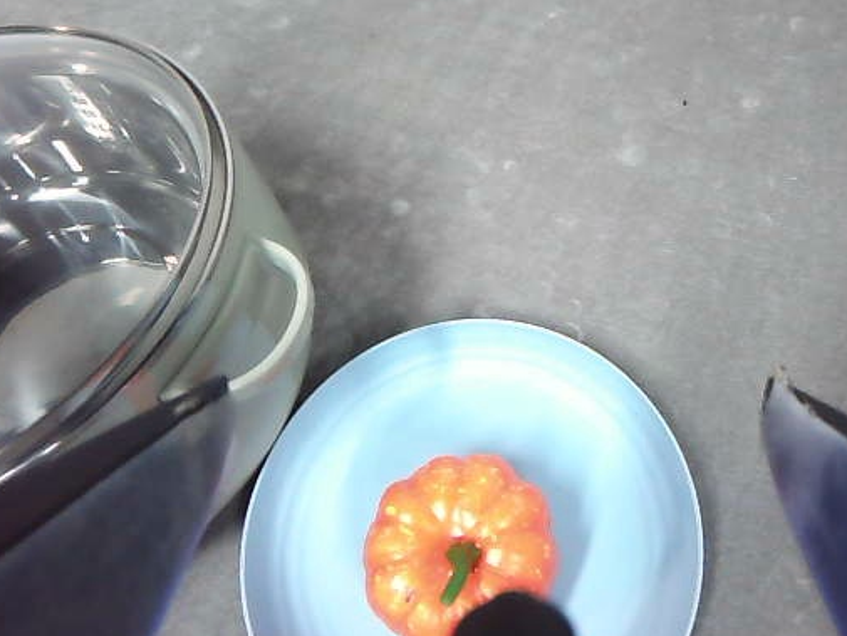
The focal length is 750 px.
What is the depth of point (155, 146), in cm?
36.9
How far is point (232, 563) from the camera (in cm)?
35.1
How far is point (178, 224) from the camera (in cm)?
40.3
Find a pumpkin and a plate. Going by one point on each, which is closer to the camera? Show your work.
Pumpkin: pixel (453, 524), depth ≈ 29.8 cm
Plate: pixel (621, 472), depth ≈ 35.7 cm
Depths: 29.8 < 35.7
Closer to the camera: pumpkin
